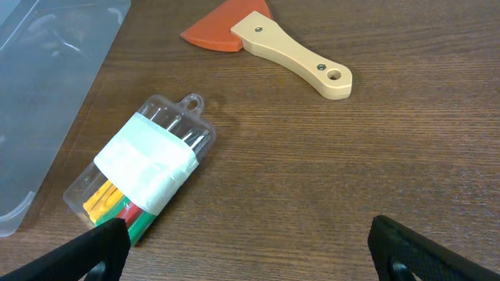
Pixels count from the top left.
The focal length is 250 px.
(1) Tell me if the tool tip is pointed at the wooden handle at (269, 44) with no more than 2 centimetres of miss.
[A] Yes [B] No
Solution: [B] No
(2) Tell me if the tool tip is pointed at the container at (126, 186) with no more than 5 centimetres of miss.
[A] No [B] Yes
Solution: [A] No
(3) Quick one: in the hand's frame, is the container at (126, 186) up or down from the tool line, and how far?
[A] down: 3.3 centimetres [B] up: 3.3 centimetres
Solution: [A] down: 3.3 centimetres
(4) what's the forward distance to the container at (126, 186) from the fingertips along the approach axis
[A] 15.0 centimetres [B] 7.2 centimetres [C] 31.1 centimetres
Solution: [B] 7.2 centimetres
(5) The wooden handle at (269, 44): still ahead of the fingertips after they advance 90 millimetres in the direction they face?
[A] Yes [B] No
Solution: [A] Yes
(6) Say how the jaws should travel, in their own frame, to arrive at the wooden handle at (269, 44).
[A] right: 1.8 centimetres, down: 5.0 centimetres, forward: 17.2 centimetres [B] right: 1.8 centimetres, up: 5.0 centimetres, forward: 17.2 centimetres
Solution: [B] right: 1.8 centimetres, up: 5.0 centimetres, forward: 17.2 centimetres
